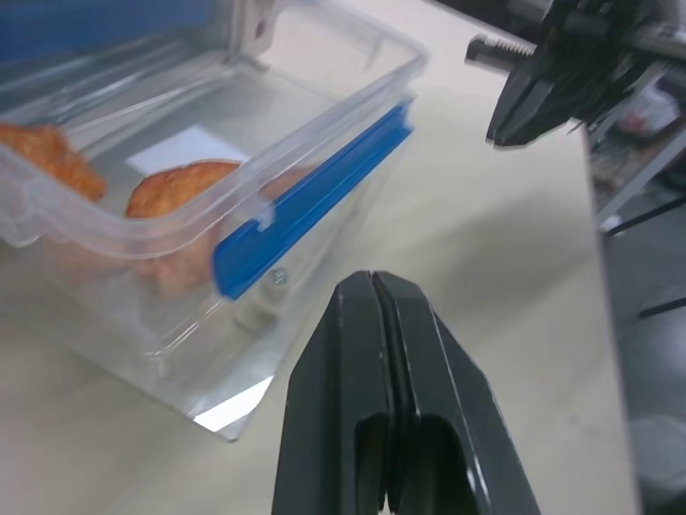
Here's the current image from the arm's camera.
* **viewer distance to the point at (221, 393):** 18.4 centimeters
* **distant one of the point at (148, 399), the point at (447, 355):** the point at (148, 399)
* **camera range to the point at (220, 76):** 31.0 centimeters
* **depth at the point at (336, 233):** 26.8 centimeters
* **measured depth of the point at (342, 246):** 26.2 centimeters
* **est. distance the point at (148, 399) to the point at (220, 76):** 23.7 centimeters
